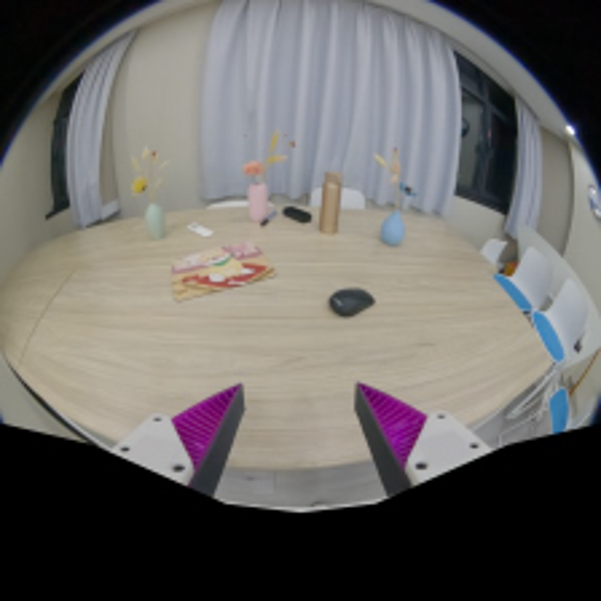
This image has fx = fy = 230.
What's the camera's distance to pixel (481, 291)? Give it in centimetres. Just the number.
59.9
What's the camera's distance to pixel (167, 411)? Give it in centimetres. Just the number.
28.1
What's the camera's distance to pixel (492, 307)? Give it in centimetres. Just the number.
53.8
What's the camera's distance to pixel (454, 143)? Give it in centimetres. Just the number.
106.8
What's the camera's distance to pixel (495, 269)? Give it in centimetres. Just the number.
74.5
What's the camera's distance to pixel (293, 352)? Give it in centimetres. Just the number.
39.4
